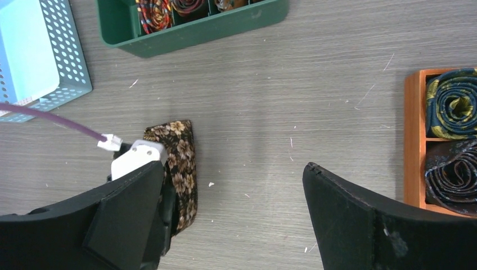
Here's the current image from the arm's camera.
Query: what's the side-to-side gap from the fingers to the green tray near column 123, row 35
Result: Left: 19.4 centimeters
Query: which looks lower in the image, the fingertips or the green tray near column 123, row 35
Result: The fingertips
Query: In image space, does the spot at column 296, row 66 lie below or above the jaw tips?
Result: Above
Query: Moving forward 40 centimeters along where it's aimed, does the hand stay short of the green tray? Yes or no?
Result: No
